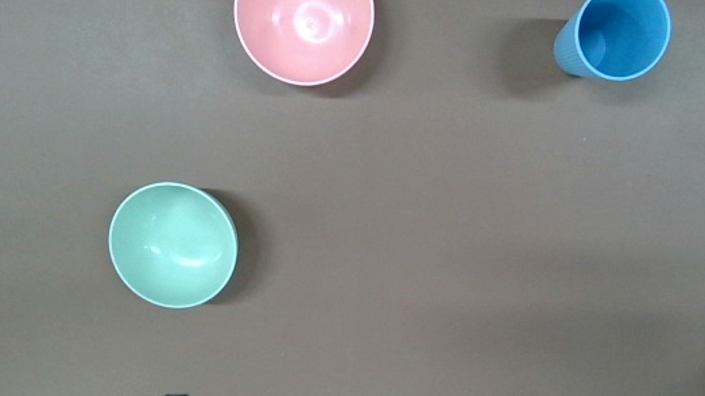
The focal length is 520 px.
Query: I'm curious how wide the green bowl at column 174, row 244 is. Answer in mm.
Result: Around 131 mm
